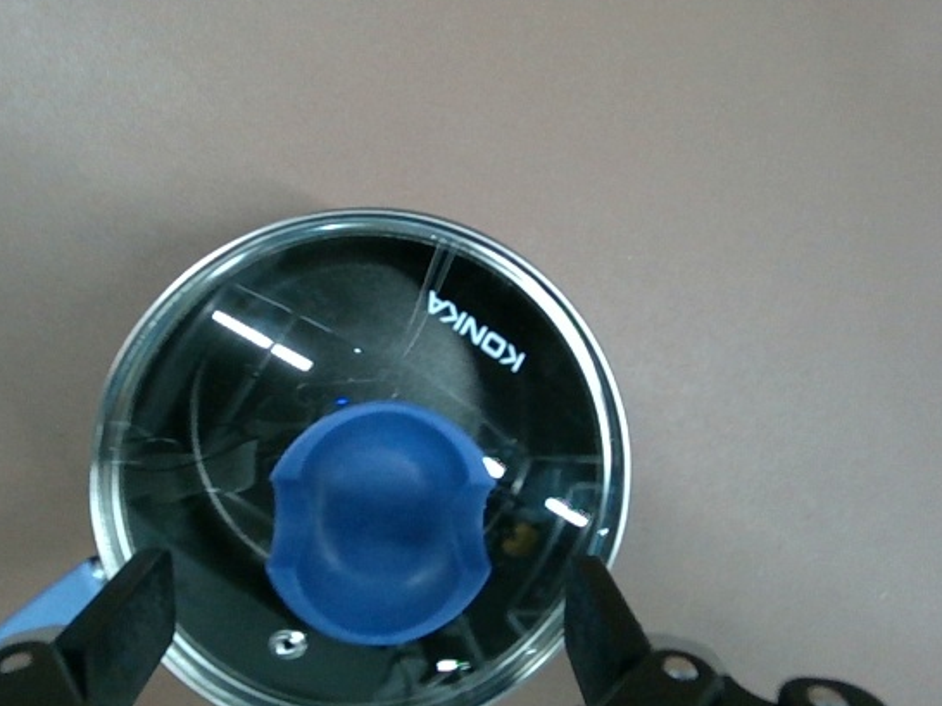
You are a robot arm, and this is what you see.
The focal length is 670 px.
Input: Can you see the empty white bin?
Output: no
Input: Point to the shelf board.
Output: no shelf board in this image
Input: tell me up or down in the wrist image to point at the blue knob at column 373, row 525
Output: up
